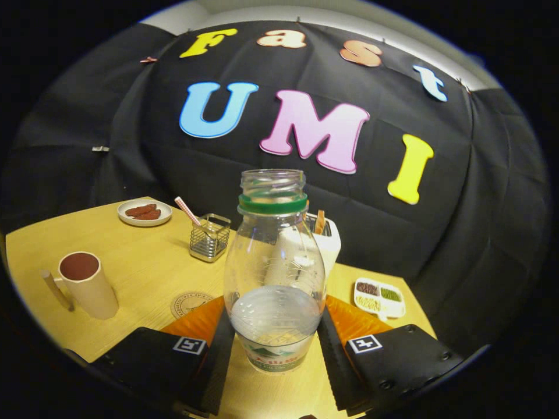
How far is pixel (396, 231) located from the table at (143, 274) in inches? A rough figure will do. That's roughly 31 inches.
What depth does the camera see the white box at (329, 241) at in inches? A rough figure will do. Around 13 inches.
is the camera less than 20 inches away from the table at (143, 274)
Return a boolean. True
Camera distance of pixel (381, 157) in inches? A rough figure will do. Depth: 23 inches.
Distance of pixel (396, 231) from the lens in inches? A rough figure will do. Estimated at 25 inches.
